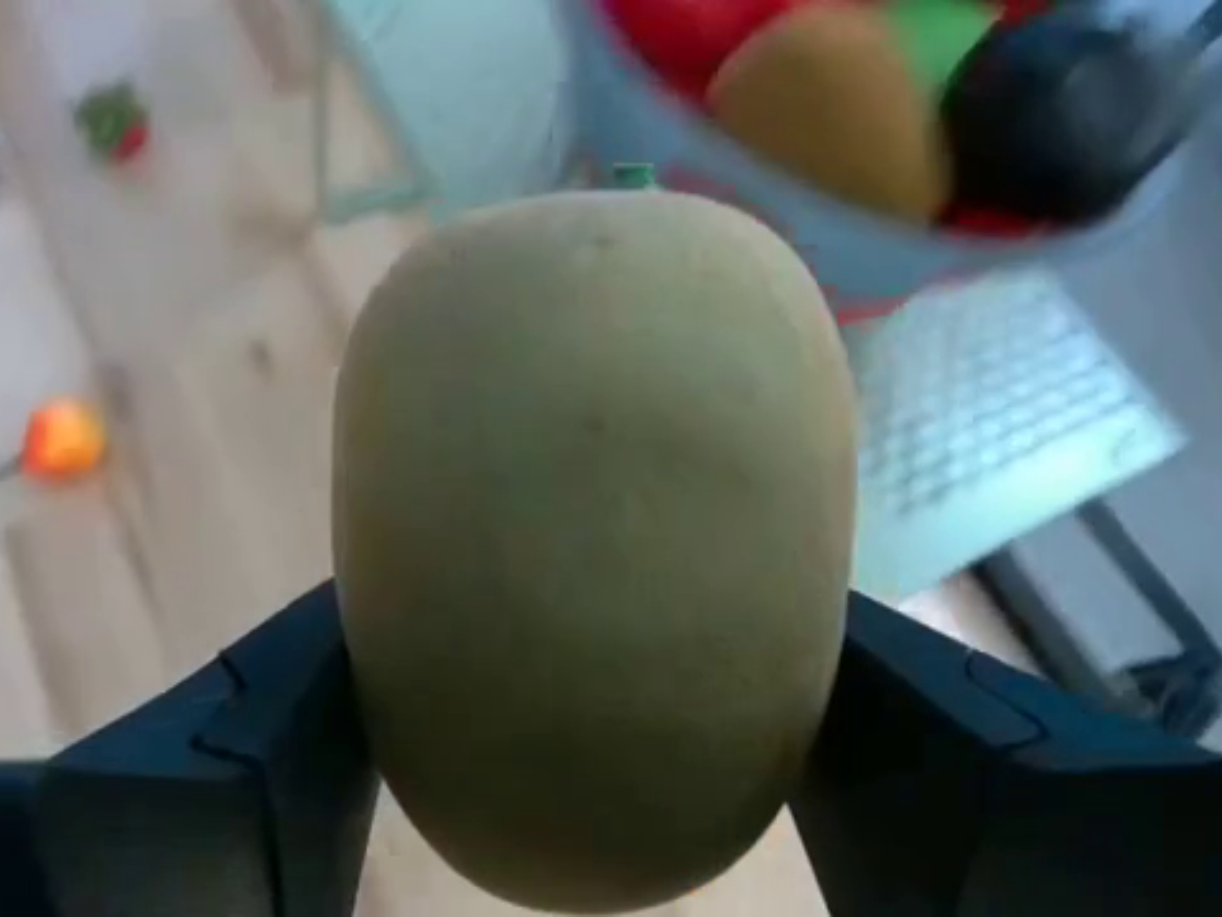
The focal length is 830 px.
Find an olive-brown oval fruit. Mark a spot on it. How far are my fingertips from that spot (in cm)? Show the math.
Where the fingertips would meet: at (587, 593), depth: about 10.9 cm
Olive-brown oval fruit: at (586, 533), depth: about 6.5 cm
Forward = object depth - fingertip depth = 6.5 - 10.9 = -4.4 cm
Right of the fingertips: about -0.4 cm
Down from the fingertips: about -1.2 cm
Distance = sqrt(forward^2 + right^2 + down^2) = sqrt((-4.4)^2 + (-0.4)^2 + (-1.2)^2) = 4.6 cm
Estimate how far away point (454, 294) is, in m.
0.069
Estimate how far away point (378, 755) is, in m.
0.080
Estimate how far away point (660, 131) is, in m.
0.200
